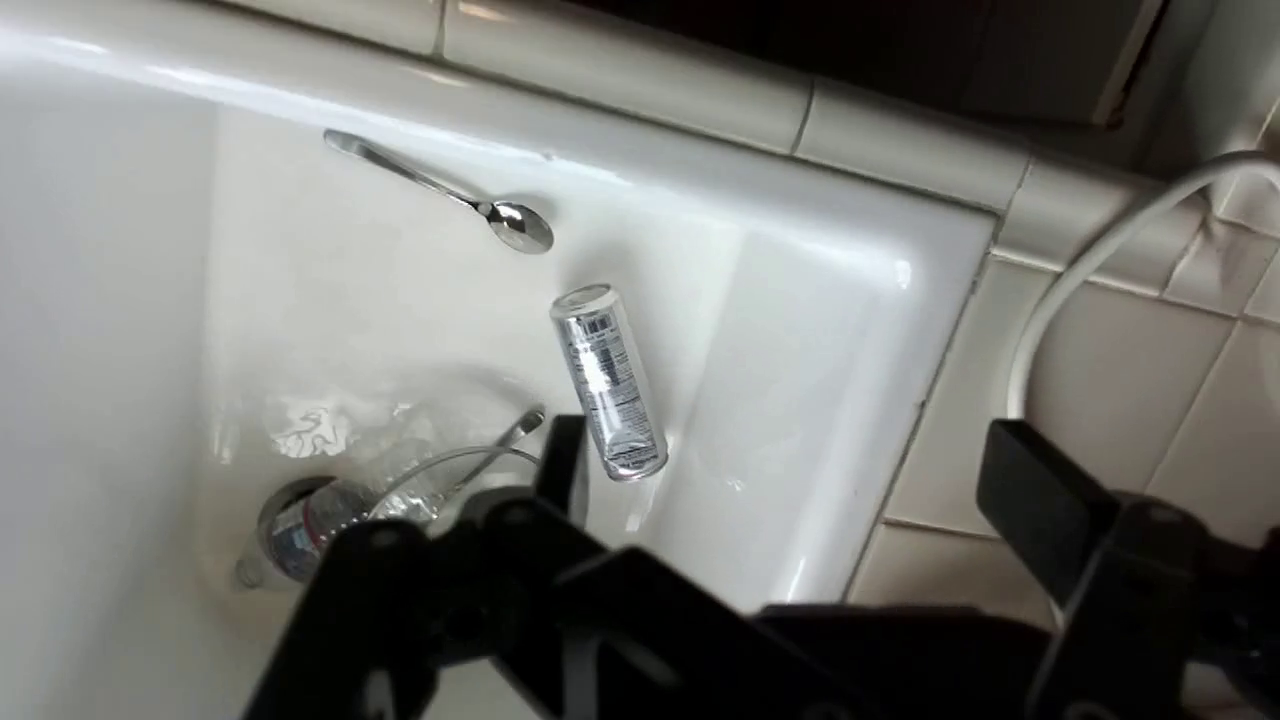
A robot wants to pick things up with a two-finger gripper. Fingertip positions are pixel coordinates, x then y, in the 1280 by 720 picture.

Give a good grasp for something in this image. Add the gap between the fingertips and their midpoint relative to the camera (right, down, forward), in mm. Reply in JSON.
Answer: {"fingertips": [[565, 396], [658, 368]], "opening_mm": 72, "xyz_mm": [-25, 13, 543]}

